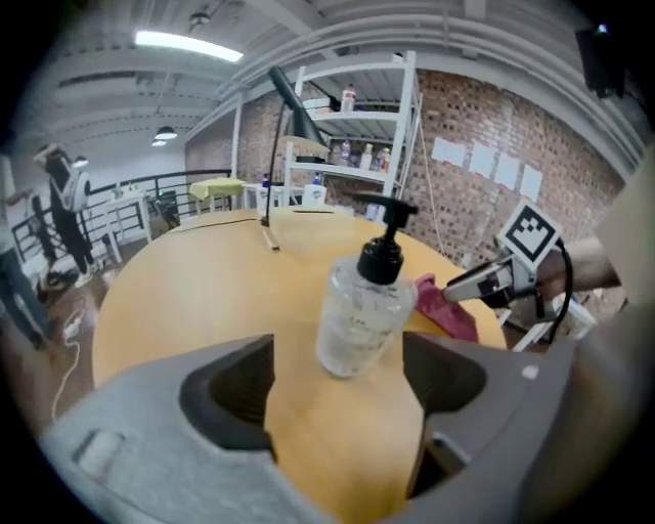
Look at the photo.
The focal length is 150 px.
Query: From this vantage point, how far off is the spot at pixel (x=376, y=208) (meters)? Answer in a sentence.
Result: In camera coordinates, the spot at pixel (x=376, y=208) has a depth of 1.142 m.
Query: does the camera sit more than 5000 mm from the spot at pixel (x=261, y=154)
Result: no
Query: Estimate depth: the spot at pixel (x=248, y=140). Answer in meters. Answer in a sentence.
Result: The spot at pixel (x=248, y=140) has a depth from the camera of 2.145 m.
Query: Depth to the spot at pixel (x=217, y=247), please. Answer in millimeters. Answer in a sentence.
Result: The spot at pixel (x=217, y=247) is at a depth of 303 mm.
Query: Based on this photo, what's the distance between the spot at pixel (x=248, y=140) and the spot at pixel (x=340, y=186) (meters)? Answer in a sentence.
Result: The real-world distance between the spot at pixel (x=248, y=140) and the spot at pixel (x=340, y=186) is approximately 2.117 m.
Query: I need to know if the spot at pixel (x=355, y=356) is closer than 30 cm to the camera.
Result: yes
